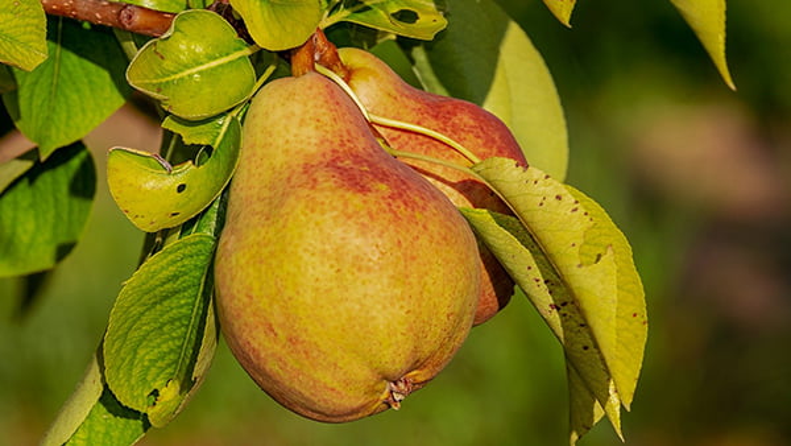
The span of the pear near [336, 260] from edge to edge is 72 mm.
The width of the curled leaf near [161, 329] is 29 mm.
